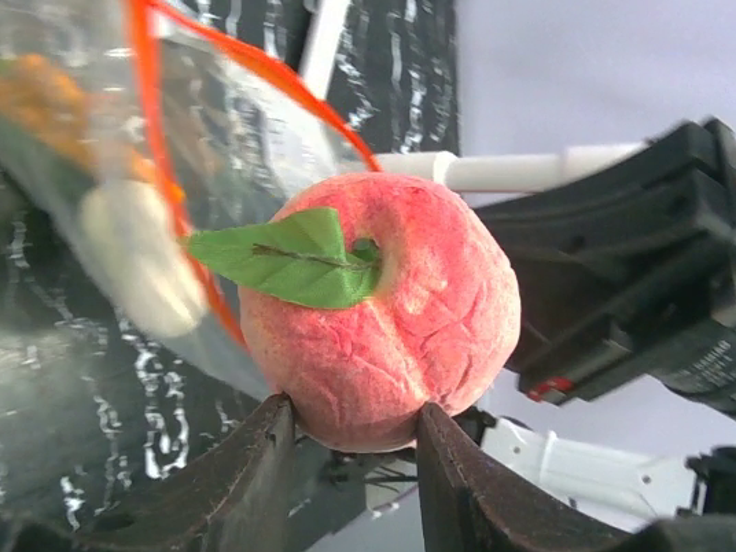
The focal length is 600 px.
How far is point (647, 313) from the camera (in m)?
0.20
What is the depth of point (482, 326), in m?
0.13
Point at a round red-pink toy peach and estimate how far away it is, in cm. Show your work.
Pixel: (392, 353)
Endpoints: (270, 381), (484, 228)
Apparent span = sqrt((484 - 270)**2 + (381 - 228)**2) = 263 px
True span ~ 6.1 cm
Distance = focal length * true span / apparent span = 600 * 6.1 / 263 = 13.9 cm
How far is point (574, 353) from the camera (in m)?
0.22
